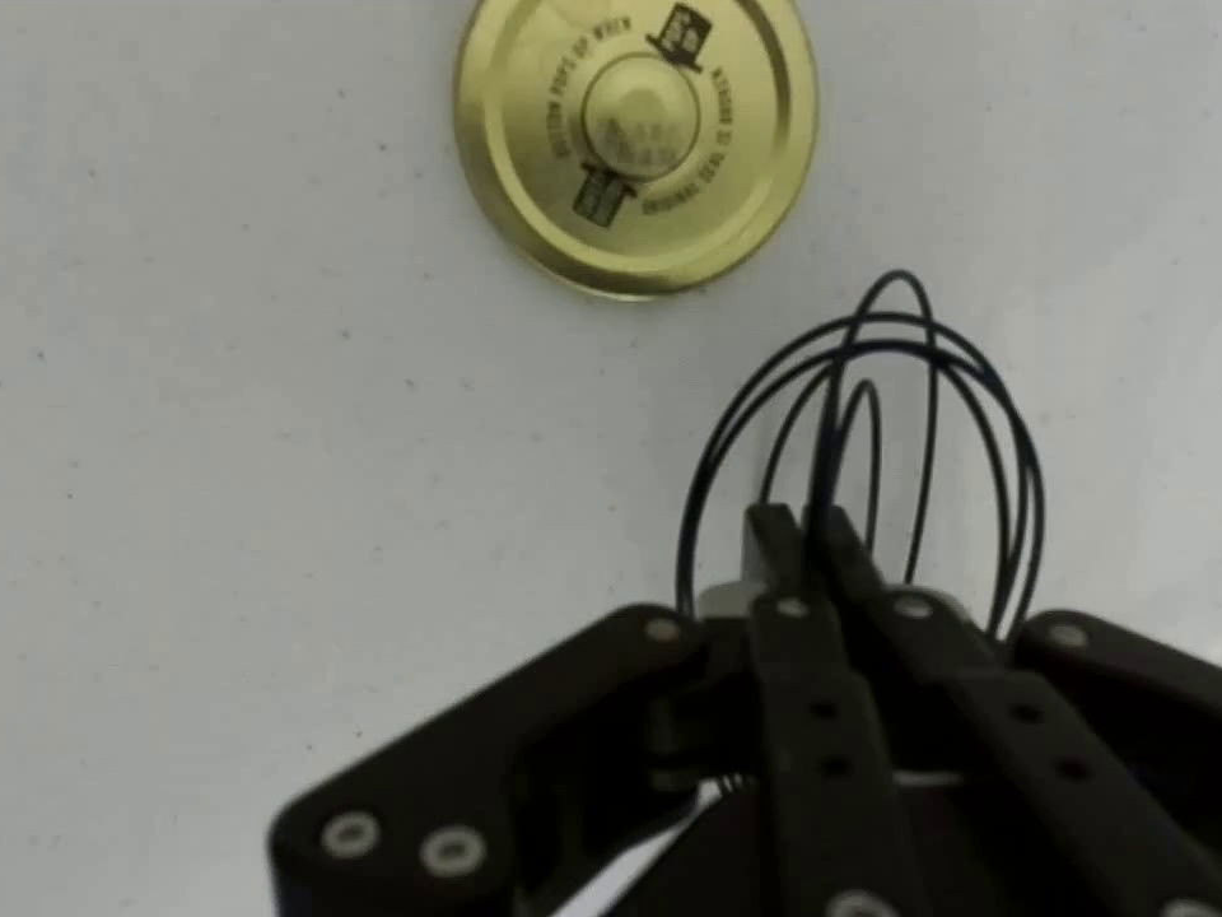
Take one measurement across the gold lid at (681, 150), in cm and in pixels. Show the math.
True span ≈ 6.4 cm
Opposite edges: (460, 150), (814, 150)
Apparent span = 814 - 460 = 354 px
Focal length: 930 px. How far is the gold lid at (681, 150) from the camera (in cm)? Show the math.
Distance from the camera = focal length · true span / apparent span = 930 · 6.4 / 354 = 16.8 cm
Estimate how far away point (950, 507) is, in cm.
21.0
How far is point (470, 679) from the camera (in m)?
0.20
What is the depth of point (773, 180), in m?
0.17
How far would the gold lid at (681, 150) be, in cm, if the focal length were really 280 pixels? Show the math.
Distance from the camera = focal length · true span / apparent span = 280 · 6.4 / 354 = 5.1 cm
